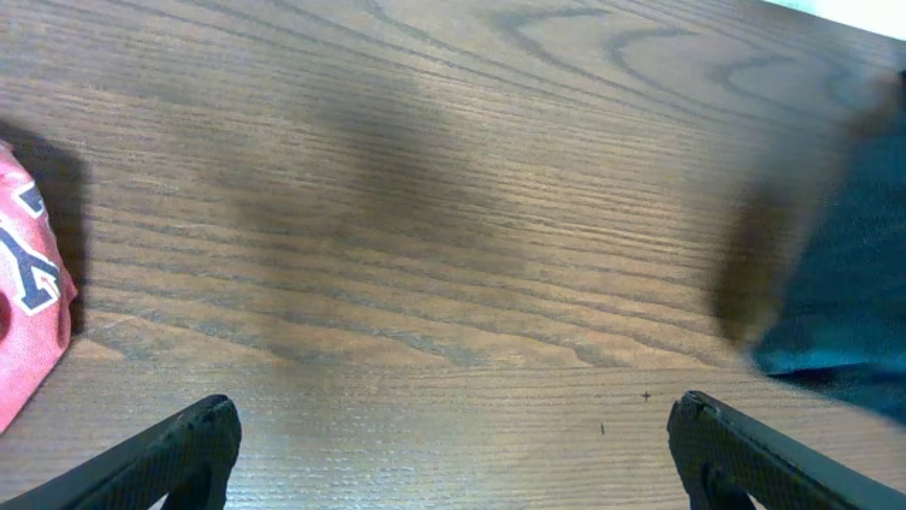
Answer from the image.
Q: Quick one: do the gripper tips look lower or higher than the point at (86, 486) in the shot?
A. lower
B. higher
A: B
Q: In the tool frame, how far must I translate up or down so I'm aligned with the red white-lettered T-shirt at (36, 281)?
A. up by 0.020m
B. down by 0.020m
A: B
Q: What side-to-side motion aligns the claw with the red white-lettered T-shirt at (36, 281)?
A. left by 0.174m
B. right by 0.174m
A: A
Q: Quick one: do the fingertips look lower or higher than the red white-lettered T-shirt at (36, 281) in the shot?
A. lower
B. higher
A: A
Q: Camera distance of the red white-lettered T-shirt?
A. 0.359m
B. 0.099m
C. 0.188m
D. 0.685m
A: C
